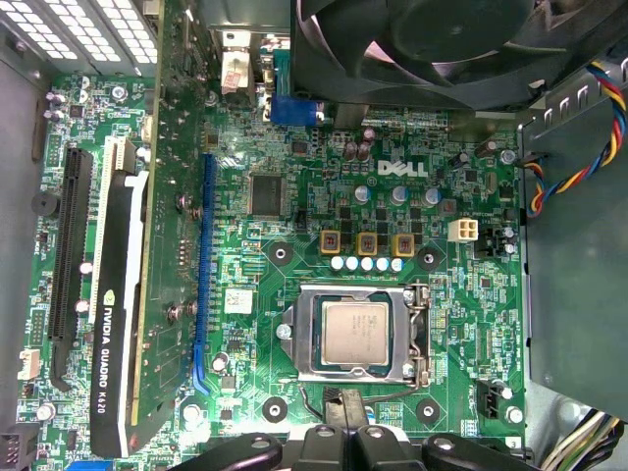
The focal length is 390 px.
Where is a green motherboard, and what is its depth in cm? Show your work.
Location: (287, 182)
Edges: (87, 240), (519, 213)
Size in pixels = sqrt((519 - 87)^2 + (240 - 213)^2) = 433 px
Physical size: about 21.8 cm
Depth = focal length * physical size / size in pixels = 390 * 21.8 / 433 = 19.6 cm
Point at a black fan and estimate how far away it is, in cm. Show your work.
Location: (474, 54)
Edges: (292, 54), (594, 54)
Size in pixels = 594 - 292 = 302 px
Physical size: about 9.3 cm
Depth = focal length * physical size / size in pixels = 390 * 9.3 / 302 = 12.0 cm
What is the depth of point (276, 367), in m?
0.19
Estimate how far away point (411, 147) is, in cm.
20.3
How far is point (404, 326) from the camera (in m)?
0.19
